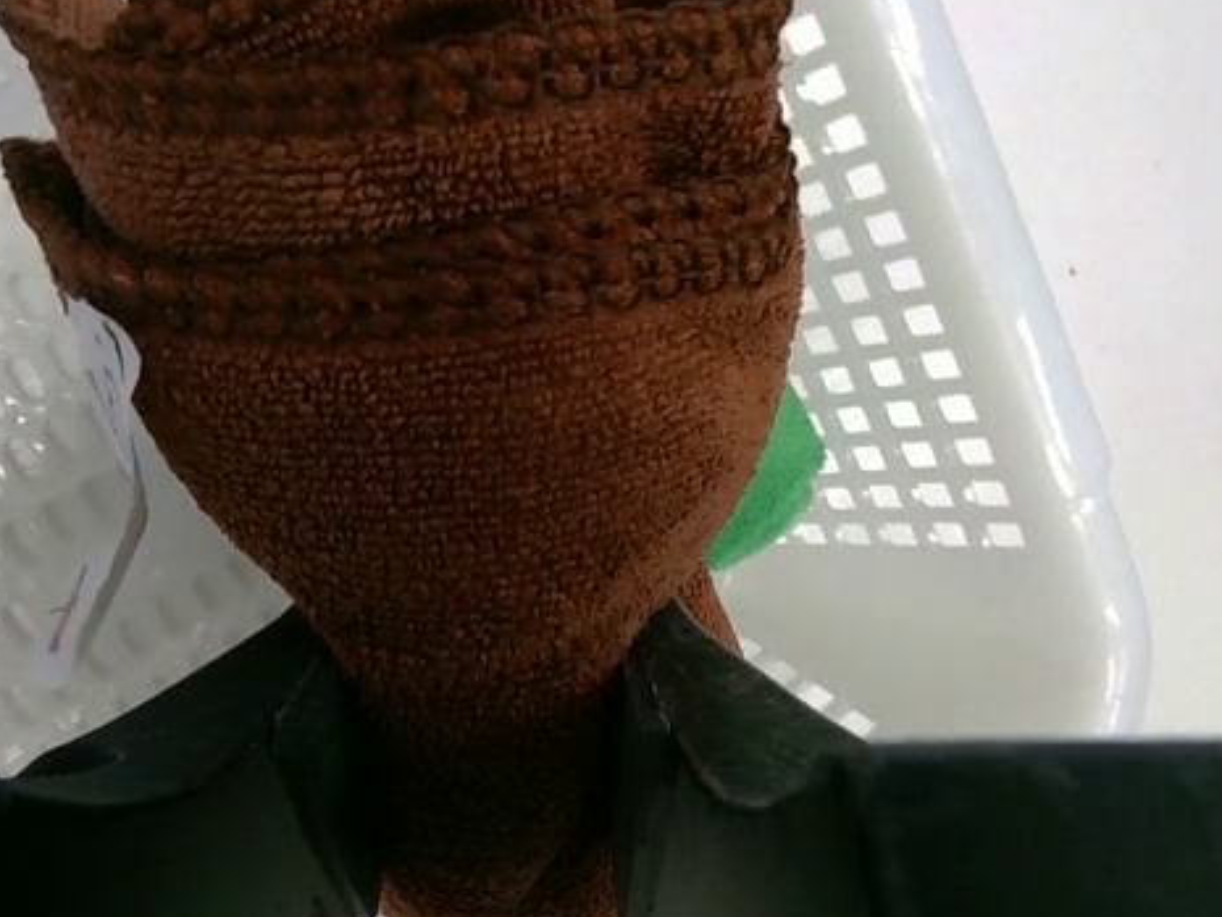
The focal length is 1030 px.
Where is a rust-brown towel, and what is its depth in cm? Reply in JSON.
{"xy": [419, 177], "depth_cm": 7.5}
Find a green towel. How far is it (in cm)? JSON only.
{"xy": [781, 492], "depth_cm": 22.3}
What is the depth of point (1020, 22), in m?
0.328
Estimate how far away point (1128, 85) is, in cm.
34.7
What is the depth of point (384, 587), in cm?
8.9
